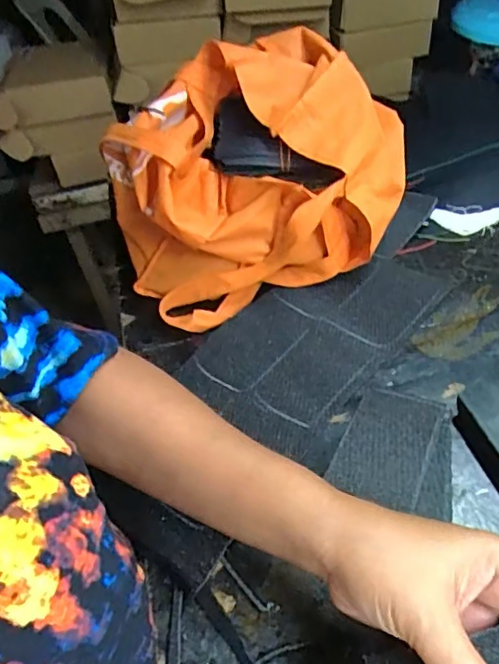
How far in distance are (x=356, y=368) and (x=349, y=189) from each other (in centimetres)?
15.5

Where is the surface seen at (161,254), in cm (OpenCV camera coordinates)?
(-8.7, -7.7, 53.8)

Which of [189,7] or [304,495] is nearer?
[304,495]

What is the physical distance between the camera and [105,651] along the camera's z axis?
0.904 feet

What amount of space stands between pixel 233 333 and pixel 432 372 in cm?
17.9

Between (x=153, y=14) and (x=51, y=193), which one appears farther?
(x=51, y=193)

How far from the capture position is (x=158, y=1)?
1044 mm

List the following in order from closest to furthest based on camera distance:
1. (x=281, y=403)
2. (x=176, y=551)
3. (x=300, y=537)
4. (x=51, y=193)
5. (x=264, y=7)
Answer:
(x=300, y=537) < (x=176, y=551) < (x=281, y=403) < (x=264, y=7) < (x=51, y=193)

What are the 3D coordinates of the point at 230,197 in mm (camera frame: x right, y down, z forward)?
(-17, -124, 496)

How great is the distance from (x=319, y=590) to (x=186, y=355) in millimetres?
230

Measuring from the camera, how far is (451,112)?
71.1cm

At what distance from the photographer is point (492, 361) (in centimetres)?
43.7

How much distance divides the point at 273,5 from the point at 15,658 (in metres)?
1.084

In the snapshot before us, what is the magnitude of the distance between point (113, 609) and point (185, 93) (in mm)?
449

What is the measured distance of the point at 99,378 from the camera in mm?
341

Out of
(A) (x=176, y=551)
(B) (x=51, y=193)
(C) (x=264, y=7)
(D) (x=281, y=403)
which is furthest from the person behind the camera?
(B) (x=51, y=193)

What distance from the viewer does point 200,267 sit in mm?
524

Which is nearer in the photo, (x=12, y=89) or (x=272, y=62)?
(x=272, y=62)

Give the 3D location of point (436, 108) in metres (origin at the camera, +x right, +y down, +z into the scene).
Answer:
(0.259, -0.310, 0.731)

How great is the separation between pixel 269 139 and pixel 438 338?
0.777ft

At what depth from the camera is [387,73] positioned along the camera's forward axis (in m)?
1.203

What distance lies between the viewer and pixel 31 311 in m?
0.316

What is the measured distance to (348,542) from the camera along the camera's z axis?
260mm
